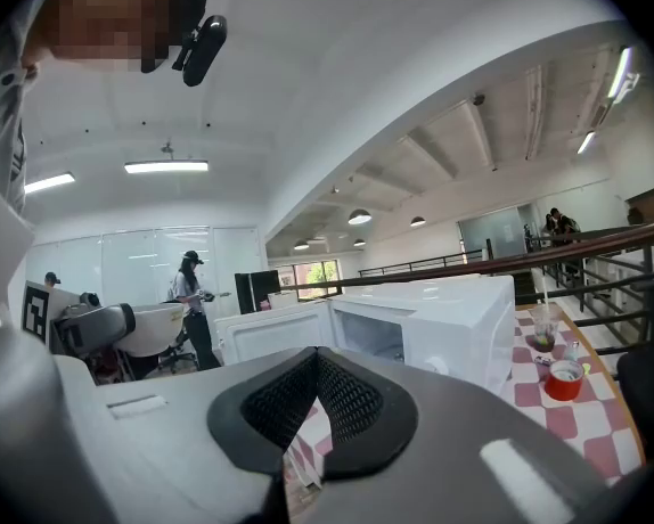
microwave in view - YES
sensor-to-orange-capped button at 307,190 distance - no orange-capped button in this image
